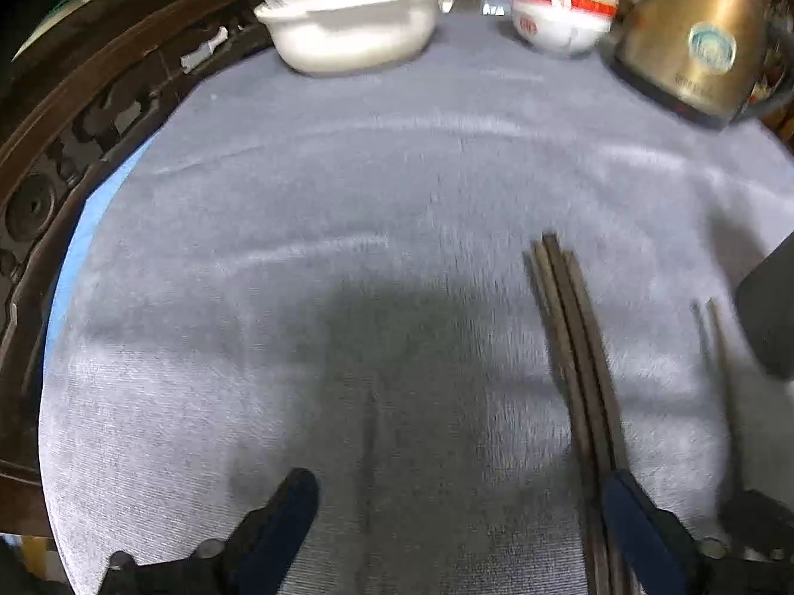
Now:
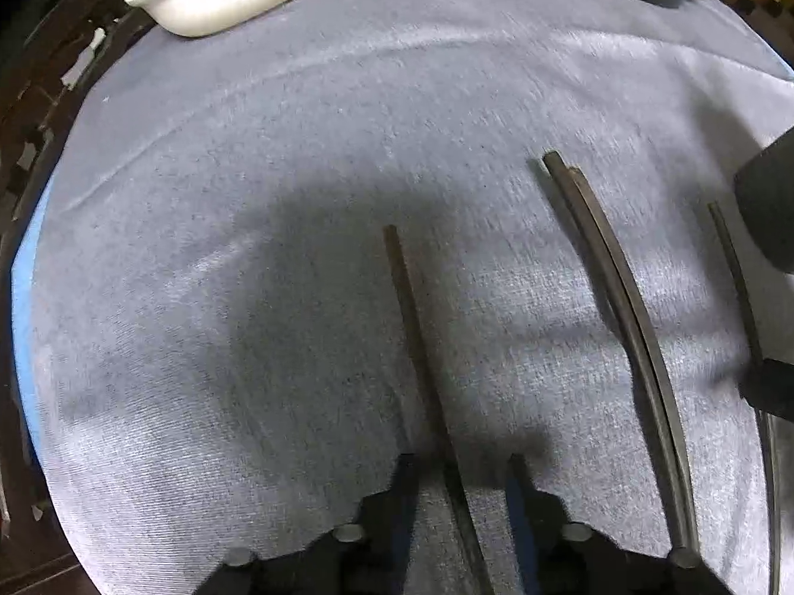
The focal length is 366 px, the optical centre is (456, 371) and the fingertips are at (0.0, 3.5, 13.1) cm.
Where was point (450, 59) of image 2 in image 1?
[501, 150]
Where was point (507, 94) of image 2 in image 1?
[539, 184]
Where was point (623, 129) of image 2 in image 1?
[635, 229]
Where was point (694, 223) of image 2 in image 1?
[688, 319]
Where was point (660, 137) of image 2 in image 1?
[670, 241]
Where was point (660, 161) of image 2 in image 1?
[665, 261]
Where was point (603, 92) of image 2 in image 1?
[624, 196]
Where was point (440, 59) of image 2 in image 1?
[493, 148]
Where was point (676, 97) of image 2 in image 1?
[694, 210]
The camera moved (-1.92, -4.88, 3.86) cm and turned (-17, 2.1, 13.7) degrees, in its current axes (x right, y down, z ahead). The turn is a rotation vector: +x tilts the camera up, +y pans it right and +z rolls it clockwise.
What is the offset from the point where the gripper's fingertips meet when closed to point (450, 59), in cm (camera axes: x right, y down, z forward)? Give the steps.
In image 1: (501, 150)
Lens distortion: too large to triangulate
Depth by eye: about 11.1 cm
Right of the camera: about -0.3 cm
Down from the camera: about -13.0 cm
Offset = (right, down, depth) - fingertips = (-0.3, -13.0, 11.1) - (0.0, 3.5, 13.1) = (-0.3, -16.5, -2.0) cm
Between the fingers? no
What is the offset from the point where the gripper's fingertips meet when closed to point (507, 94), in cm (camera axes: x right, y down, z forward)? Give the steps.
In image 1: (539, 184)
Lens distortion: too large to triangulate
Depth by eye: about 11.1 cm
Right of the camera: about 2.0 cm
Down from the camera: about -10.8 cm
Offset = (right, down, depth) - fingertips = (2.0, -10.8, 11.1) - (0.0, 3.5, 13.1) = (2.0, -14.3, -2.0) cm
Between the fingers? no
